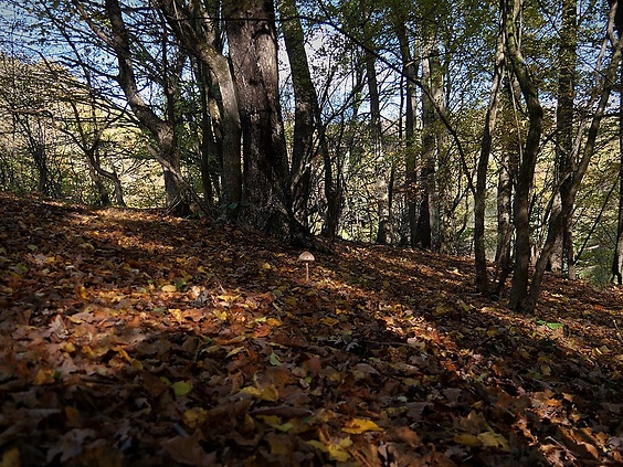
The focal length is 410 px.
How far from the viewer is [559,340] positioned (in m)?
4.76

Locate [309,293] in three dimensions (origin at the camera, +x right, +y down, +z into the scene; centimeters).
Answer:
(-2, 69, 471)

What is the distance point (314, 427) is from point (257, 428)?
0.27 metres

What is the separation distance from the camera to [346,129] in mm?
15146

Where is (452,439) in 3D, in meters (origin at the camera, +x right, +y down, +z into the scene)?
(0.73, 1.07, 2.13)

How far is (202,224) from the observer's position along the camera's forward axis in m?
7.40

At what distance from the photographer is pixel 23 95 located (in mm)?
11388

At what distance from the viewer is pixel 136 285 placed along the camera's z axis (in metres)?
3.60

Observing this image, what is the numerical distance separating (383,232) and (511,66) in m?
9.02

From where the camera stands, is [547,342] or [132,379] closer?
[132,379]

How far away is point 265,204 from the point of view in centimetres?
706

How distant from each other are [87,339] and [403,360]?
7.25 feet

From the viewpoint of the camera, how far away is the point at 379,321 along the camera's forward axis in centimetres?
404

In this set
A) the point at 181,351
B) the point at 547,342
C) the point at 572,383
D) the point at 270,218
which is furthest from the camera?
the point at 270,218

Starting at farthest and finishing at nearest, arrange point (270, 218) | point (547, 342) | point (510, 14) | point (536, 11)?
1. point (536, 11)
2. point (270, 218)
3. point (510, 14)
4. point (547, 342)

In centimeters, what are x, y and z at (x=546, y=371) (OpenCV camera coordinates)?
(202, 119, 358)

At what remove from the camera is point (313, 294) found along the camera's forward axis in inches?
185

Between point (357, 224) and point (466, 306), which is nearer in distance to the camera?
point (466, 306)

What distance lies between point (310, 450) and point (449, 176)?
13.2 m

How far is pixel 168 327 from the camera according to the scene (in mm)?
2715

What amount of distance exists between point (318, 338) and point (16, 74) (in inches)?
482

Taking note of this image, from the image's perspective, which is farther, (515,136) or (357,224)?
(357,224)

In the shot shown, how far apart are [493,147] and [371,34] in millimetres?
4641
